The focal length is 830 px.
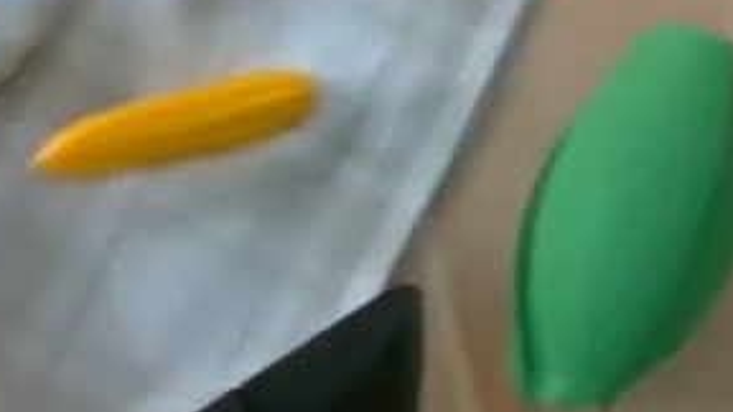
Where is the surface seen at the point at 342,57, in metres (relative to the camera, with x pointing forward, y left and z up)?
(0.220, 0.005, 0.039)

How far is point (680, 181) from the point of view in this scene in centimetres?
16.9

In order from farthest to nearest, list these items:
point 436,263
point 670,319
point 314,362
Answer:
point 436,263 > point 670,319 > point 314,362

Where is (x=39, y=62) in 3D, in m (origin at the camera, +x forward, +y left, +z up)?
(0.221, 0.078, 0.035)

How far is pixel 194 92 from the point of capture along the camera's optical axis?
0.702 ft

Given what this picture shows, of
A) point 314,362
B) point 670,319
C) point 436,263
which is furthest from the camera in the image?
point 436,263

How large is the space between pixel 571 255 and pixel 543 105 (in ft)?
0.177

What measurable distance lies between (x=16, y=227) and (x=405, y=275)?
94 millimetres

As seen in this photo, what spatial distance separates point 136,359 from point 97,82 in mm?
70

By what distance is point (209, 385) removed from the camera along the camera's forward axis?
209 mm

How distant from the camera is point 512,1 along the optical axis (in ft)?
0.712

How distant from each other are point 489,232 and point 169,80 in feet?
0.298

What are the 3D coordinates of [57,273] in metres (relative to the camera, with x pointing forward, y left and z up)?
(0.221, 0.073, -0.016)

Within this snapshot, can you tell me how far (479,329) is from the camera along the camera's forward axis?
0.696 feet

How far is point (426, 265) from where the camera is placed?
21.6 cm

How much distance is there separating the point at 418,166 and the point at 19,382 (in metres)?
0.106

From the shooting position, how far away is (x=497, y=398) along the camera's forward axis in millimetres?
209

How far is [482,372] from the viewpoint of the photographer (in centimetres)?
21.1

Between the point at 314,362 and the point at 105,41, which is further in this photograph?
the point at 105,41

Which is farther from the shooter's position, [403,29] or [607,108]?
[403,29]

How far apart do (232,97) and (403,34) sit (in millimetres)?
46

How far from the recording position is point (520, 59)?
21.9 centimetres
